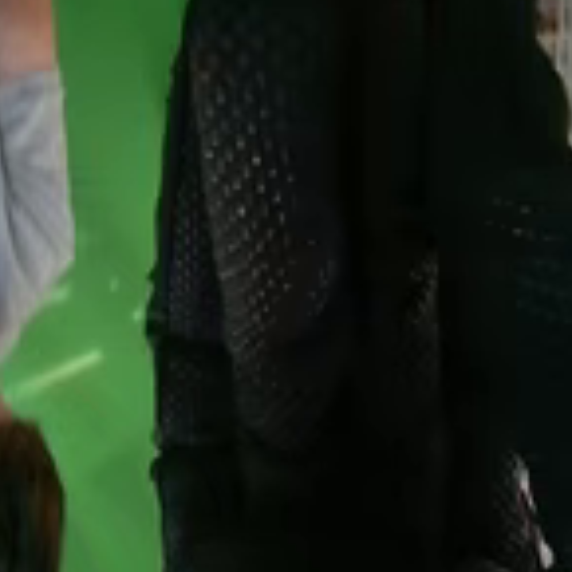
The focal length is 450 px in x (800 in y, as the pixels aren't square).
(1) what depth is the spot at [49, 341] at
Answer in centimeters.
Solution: 118.3 cm.
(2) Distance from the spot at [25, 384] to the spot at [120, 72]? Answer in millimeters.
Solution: 504 mm.
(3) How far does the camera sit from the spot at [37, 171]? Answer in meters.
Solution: 0.775 m.
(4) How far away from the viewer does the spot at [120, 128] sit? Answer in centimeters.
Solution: 124.7 cm.
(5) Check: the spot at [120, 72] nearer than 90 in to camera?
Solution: Yes.
